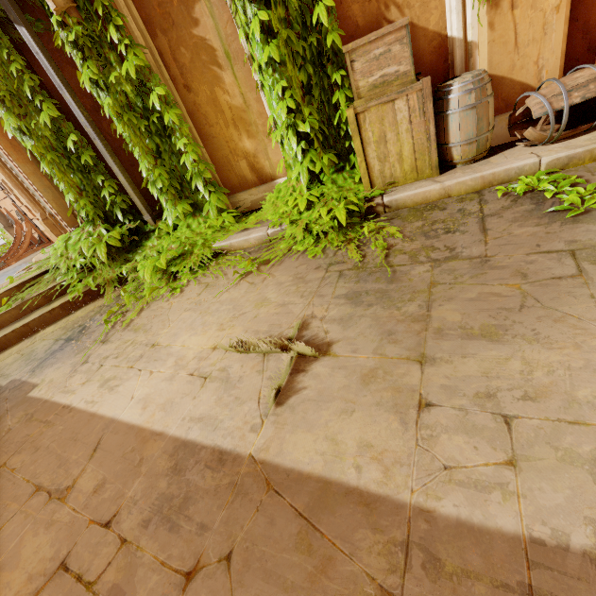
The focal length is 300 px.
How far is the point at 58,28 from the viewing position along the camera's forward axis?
3608 mm

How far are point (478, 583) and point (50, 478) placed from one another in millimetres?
2560

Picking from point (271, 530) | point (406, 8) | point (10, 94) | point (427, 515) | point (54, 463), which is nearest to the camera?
point (427, 515)

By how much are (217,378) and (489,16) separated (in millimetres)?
4265

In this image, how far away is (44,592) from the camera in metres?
1.49

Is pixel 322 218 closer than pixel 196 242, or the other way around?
pixel 322 218

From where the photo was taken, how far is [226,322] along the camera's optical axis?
286 centimetres

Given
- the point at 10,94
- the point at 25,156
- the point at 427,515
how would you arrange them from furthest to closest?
1. the point at 25,156
2. the point at 10,94
3. the point at 427,515

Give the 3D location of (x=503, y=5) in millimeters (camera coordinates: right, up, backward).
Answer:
(1985, 2825, -2916)

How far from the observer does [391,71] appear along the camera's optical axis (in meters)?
3.20

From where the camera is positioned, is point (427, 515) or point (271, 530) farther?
point (271, 530)

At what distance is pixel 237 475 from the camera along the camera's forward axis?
1.62 metres

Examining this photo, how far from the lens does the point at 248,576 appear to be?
1256mm

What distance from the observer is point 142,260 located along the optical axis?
15.6 ft

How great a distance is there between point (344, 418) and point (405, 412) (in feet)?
1.07

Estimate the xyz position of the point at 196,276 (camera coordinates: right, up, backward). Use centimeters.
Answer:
(-135, 29, -402)

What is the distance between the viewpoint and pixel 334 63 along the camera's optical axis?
3491 mm

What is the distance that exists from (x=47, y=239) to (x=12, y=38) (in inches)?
184

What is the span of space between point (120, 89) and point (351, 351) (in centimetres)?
456

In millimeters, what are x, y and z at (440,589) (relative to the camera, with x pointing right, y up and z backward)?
(489, -1001, -1039)

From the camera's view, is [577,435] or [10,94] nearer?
[577,435]

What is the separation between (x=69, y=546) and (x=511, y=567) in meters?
2.10

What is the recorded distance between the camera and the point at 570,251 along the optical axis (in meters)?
2.04
